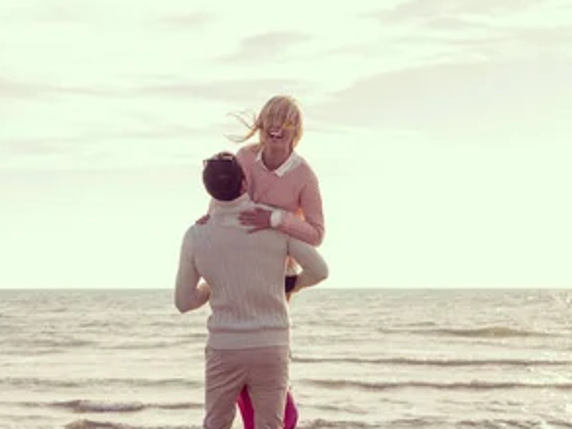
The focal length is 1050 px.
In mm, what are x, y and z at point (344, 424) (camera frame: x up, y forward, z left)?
(-2889, 14457, -804)

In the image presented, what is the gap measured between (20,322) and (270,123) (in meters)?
39.3

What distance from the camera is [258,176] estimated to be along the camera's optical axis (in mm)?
5384

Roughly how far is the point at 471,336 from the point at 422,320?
8878 mm

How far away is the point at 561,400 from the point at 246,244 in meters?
13.4

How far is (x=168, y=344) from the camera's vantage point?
99.0ft

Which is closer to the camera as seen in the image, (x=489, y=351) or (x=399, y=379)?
(x=399, y=379)

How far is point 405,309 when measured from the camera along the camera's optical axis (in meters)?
54.2

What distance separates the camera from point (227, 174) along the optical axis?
17.1 feet

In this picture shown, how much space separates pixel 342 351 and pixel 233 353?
2176cm

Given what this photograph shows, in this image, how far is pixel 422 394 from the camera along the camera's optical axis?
60.2 feet

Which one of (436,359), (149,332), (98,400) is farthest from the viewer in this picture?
(149,332)

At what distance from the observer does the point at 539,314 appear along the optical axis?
50.2 meters

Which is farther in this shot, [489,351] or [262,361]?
[489,351]

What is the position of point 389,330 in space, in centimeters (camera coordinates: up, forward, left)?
(-393, 3566, -348)

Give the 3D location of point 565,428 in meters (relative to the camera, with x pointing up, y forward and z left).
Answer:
(-2.89, 14.35, -3.76)

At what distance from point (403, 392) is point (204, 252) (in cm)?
1376

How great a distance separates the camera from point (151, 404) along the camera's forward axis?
55.4 feet

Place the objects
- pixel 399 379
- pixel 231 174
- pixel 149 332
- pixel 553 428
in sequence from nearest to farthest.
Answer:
pixel 231 174 < pixel 553 428 < pixel 399 379 < pixel 149 332

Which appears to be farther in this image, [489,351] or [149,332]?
[149,332]

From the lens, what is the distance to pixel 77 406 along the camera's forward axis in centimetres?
1670

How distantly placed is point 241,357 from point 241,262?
1.62ft

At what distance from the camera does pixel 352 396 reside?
58.3 feet
